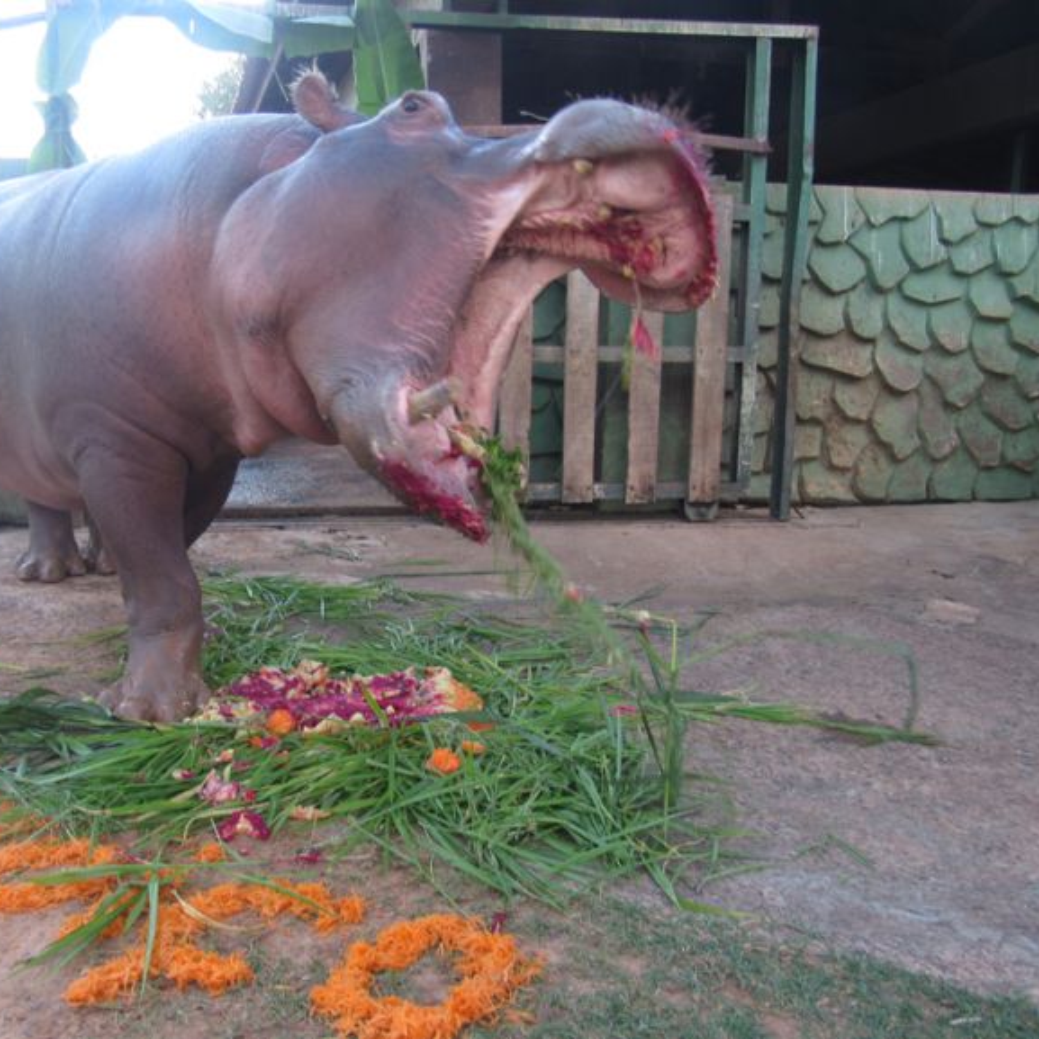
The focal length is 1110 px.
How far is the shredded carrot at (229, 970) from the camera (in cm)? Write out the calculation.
Endpoints: (70, 984), (365, 912)
Real size ≈ 38.5 cm
Size in the image = √((365 − 70)² + (984 − 912)²) = 304 px
Depth = focal length × real size / size in the image = 1110 × 38.5 / 304 = 140.6 cm
